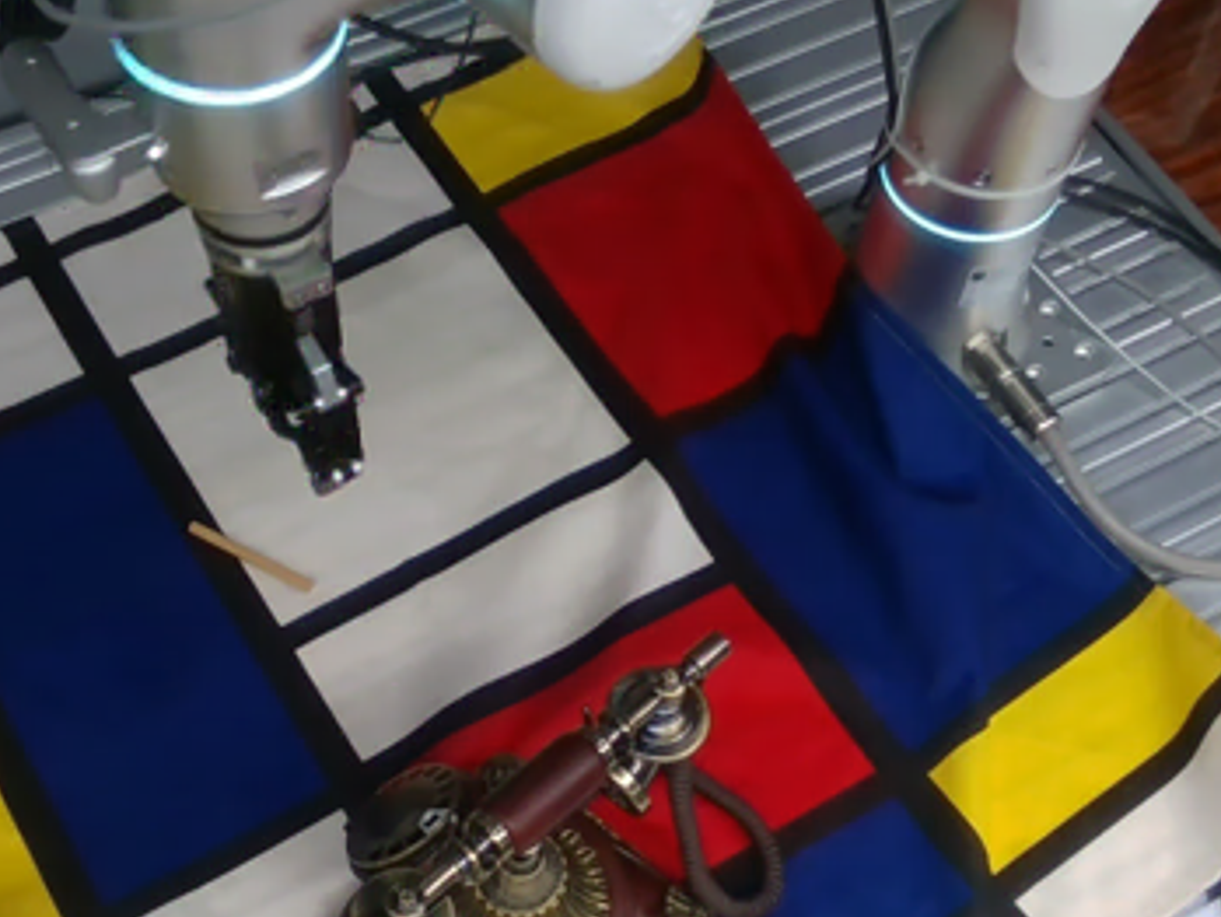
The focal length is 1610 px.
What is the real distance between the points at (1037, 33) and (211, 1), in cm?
50.1
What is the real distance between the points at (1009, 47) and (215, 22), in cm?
50.5
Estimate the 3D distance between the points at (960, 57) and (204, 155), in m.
0.498
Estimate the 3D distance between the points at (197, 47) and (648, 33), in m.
0.184
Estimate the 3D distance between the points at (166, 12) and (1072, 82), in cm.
56.8
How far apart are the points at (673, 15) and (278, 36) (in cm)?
16.3
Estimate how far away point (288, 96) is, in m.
0.699
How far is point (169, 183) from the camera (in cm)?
74.7
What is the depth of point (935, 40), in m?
1.000
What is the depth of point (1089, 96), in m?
0.990
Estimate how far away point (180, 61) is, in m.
0.668
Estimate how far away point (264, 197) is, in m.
0.738
